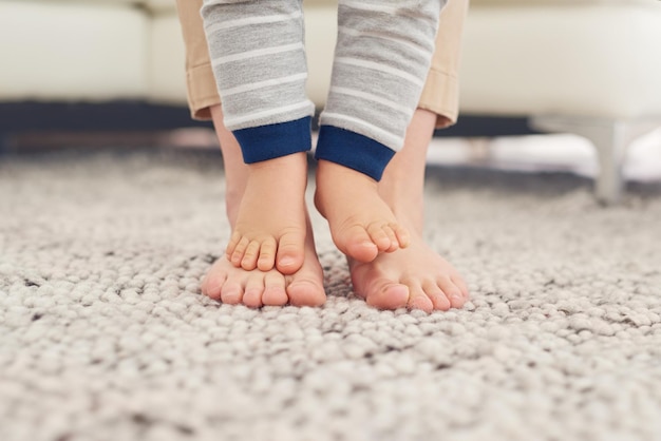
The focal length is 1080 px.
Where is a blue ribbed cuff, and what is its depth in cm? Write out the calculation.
Location: (353, 151)
Edges: (319, 138), (386, 164)
Size in pixels = √((386 − 319)² + (164 − 138)²) = 72 px
True size ≈ 6.0 cm
Distance from the camera = focal length × true size / size in pixels = 1080 × 6.0 / 72 = 90.0 cm
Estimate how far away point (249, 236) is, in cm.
89.2
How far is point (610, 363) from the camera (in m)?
0.752
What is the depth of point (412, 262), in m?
0.894
